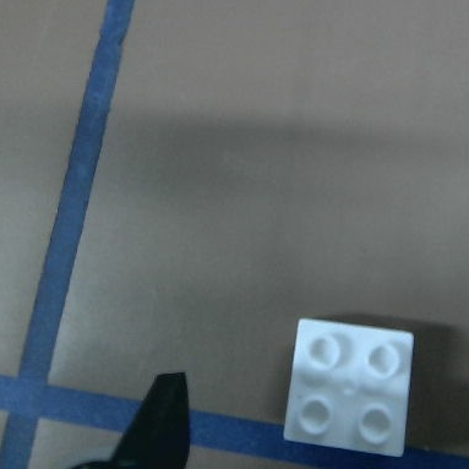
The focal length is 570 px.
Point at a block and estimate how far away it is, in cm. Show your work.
Location: (348, 396)
Edges: (291, 379), (408, 394)
Span in the image = √((408 − 291)² + (394 − 379)²) = 118 px
True span ≈ 3.2 cm
Depth = focal length × true span ÷ span in the image = 570 × 3.2 ÷ 118 = 15.5 cm
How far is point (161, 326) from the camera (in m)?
0.182
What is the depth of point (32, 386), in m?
0.181
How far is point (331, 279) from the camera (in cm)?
18.2
